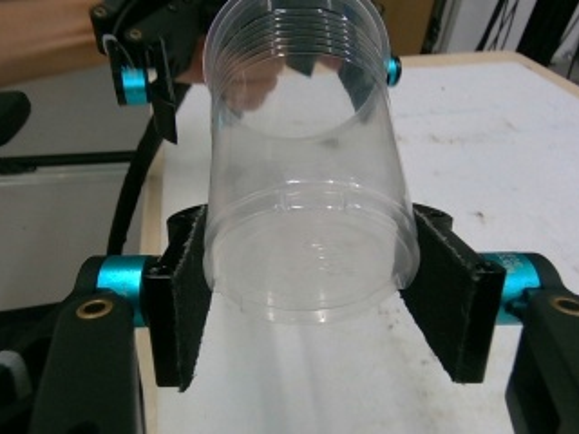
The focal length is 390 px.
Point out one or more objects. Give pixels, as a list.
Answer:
- clear plastic cup [301,181]

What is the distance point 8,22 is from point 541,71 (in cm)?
65.4

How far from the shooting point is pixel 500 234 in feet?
1.04

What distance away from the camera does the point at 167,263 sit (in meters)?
0.08

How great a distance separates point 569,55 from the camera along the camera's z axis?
2300 mm

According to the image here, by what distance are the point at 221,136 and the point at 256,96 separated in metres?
0.01

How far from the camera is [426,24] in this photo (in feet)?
6.02

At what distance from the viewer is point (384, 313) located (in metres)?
0.26

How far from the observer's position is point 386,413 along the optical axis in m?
0.21

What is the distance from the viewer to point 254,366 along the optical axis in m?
0.23

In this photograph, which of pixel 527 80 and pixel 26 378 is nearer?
pixel 26 378

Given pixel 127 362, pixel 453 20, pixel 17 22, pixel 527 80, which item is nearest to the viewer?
pixel 127 362

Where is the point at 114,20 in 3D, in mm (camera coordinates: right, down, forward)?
(-81, -91, 175)

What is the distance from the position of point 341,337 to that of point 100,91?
6.579 feet

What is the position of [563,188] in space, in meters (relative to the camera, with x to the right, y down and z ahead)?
(0.244, -0.025, 0.366)

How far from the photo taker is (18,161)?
4.295 ft

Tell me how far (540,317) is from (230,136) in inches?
2.89

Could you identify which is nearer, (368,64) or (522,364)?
(522,364)
